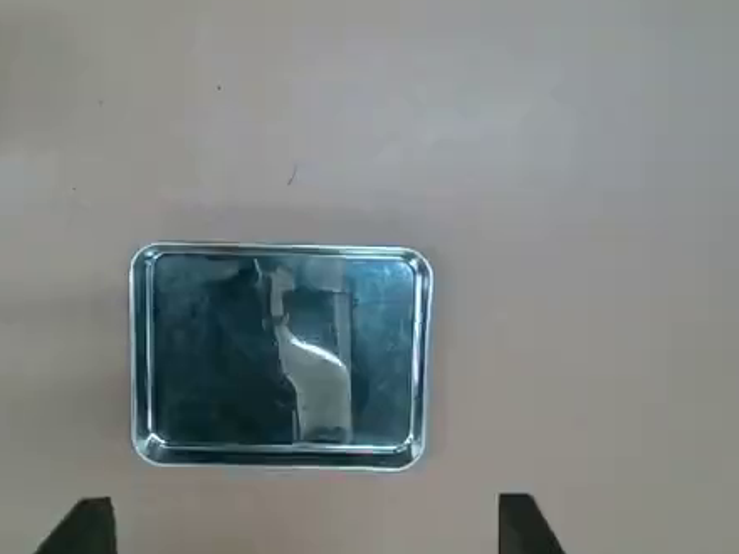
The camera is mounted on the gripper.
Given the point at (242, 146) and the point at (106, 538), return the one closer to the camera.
the point at (106, 538)
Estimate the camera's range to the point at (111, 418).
59.1 cm
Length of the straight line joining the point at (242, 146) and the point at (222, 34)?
9.7 cm
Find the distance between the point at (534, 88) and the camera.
57.2 cm
